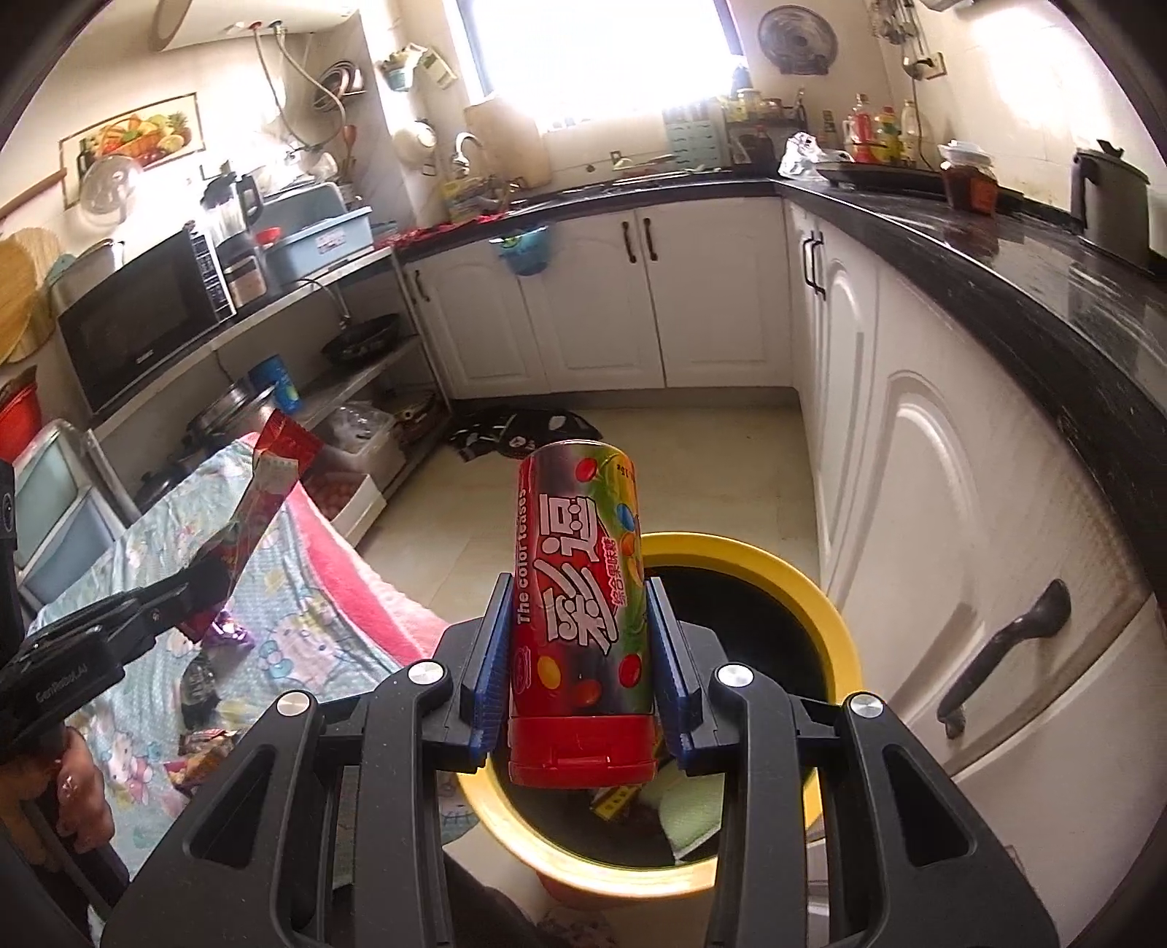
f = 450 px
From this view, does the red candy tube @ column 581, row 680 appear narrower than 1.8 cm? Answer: no
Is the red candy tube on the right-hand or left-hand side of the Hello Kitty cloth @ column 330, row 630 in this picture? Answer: right
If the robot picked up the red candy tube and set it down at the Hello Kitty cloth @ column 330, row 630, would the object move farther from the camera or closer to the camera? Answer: farther
